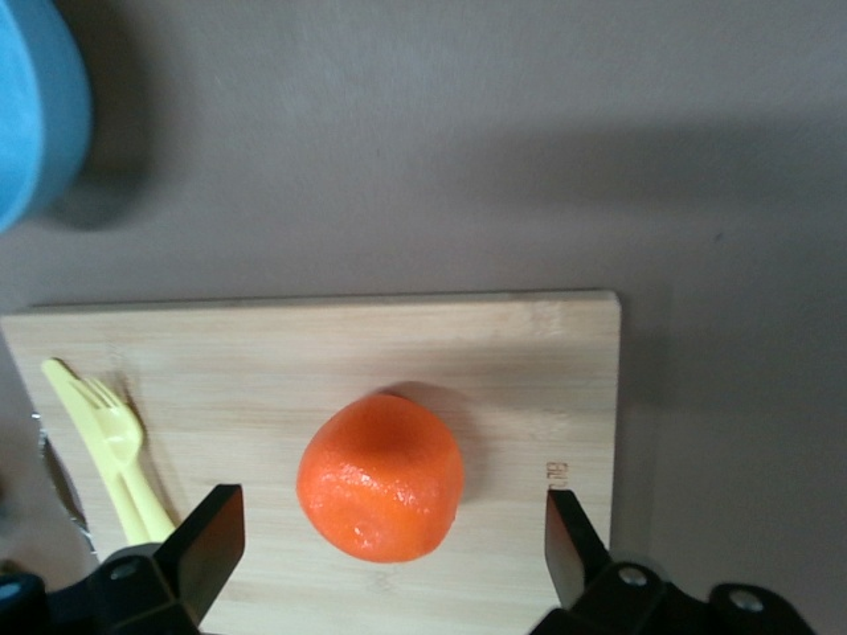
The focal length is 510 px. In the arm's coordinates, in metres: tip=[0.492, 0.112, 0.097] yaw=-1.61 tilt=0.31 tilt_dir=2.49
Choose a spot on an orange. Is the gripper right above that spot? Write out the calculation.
Orange: pixel (380, 476)
Going straight down, the gripper lands at: (440, 387)
Gap right in the image ~ -0.015 m
Gap up in the image ~ -0.014 m
Image right, in the arm's axes = (cos(yaw), sin(yaw)) = (cos(-1.61), sin(-1.61)) = (-0.039, -0.999)
Image up, in the arm's axes = (-sin(yaw), cos(yaw)) = (0.999, -0.039)
Move = gap right * image right + gap up * image up = -0.015 * (-0.039, -0.999) + (-0.014) * (0.999, -0.039) = (-0.013, 0.016) m
New position = tip + move = (0.492, 0.112) + (-0.013, 0.016) = (0.479, 0.128) m
Length of the move = sqrt((-0.013)**2 + 0.016**2) = 0.021 m
Lined up (within 0.02 m)? 0.021 >= 0.02, so no
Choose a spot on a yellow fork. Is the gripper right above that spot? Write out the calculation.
Yellow fork: pixel (113, 437)
Going straight down, the gripper lands at: (440, 387)
Gap right in the image ~ -0.189 m
Gap up in the image ~ -0.041 m
Image right, in the arm's axes = (cos(yaw), sin(yaw)) = (cos(-1.61), sin(-1.61)) = (-0.039, -0.999)
Image up, in the arm's axes = (-sin(yaw), cos(yaw)) = (0.999, -0.039)
Move = gap right * image right + gap up * image up = -0.189 * (-0.039, -0.999) + (-0.041) * (0.999, -0.039) = (-0.034, 0.190) m
New position = tip + move = (0.492, 0.112) + (-0.034, 0.190) = (0.458, 0.302) m
Length of the move = sqrt((-0.034)**2 + 0.190**2) = 0.193 m
Lined up (within 0.02 m)? 0.193 >= 0.02, so no
